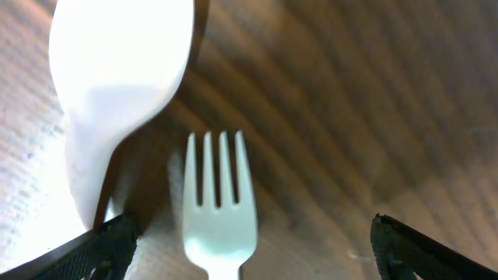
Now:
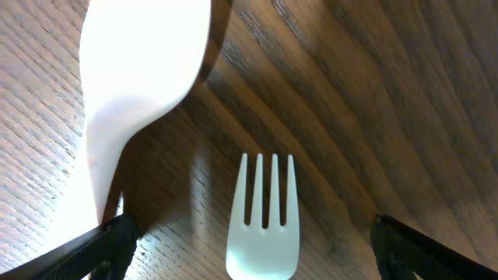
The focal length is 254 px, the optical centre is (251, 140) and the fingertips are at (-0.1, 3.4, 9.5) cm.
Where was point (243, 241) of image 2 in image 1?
[199, 224]
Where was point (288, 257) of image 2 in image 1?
[244, 235]
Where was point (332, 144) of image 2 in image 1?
[279, 117]
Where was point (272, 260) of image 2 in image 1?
[229, 241]
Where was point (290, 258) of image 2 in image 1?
[247, 237]
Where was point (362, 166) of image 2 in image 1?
[312, 137]
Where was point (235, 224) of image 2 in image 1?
[188, 208]
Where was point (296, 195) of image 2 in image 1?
[247, 172]
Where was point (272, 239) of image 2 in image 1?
[227, 218]
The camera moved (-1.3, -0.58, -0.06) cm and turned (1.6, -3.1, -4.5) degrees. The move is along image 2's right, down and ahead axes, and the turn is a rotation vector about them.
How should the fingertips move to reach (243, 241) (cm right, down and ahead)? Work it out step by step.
In image 1: (199, 224)
Lens distortion: small
With the camera's turn undone = (199, 224) rotated by (-1.6, 3.1, 4.5) degrees = (206, 227)
Parallax in x = 206 - 243 = -37 px
Pixels from centre = 206 - 251 = -45 px
Depth = (focal length * move right - pixels from centre * move ahead) / parallax = (254 * (-1.3) - (-45) * (-0.06)) / (-37) = (-330.2 - 2.7) / (-37) = -332.9 / (-37) = 9.0 cm
Right of the camera = (x - centre x) * depth / focal length = (243 - 251) * 9.0 / 254 = -0.3 cm
Down from the camera = (y - centre y) * depth / focal length = (241 - 140) * 9.0 / 254 = 3.6 cm
Offset = (right, down, depth) - fingertips = (-0.3, 3.6, 9.0) - (-0.1, 3.4, 9.5) = (-0.2, 0.2, -0.5) cm
Would the fingertips close on that exact spot? yes
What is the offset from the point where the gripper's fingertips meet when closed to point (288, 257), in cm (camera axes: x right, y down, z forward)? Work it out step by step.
In image 1: (244, 235)
Lens distortion: small
With the camera's turn undone = (244, 235) rotated by (-1.6, 3.1, 4.5) degrees = (250, 243)
Parallax in x = 250 - 288 = -38 px
Pixels from centre = 250 - 251 = -1 px
Depth = (focal length * move right - pixels from centre * move ahead) / parallax = (254 * (-1.3) - (-1) * (-0.06)) / (-38) = (-330.2 - 0.06) / (-38) = -330.26 / (-38) = 8.7 cm
Right of the camera = (x - centre x) * depth / focal length = (288 - 251) * 8.7 / 254 = 1.3 cm
Down from the camera = (y - centre y) * depth / focal length = (257 - 140) * 8.7 / 254 = 4.0 cm
Offset = (right, down, depth) - fingertips = (1.3, 4.0, 8.7) - (-0.1, 3.4, 9.5) = (1.4, 0.6, -0.8) cm
Would the fingertips close on that exact spot? yes
